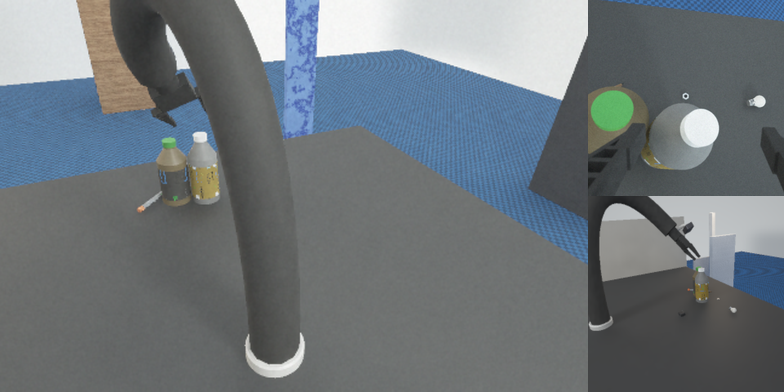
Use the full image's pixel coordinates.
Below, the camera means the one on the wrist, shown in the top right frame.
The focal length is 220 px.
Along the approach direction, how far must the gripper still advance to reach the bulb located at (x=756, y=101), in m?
Roughly 0.254 m
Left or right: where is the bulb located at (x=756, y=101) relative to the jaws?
Right
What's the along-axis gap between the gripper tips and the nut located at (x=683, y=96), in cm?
Roughly 22.0 cm
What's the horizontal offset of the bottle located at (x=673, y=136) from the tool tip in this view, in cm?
Left: 2.8 cm
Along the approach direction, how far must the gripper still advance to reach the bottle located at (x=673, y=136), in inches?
Roughly 2.3 in
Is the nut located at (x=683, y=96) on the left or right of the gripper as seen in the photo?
Left
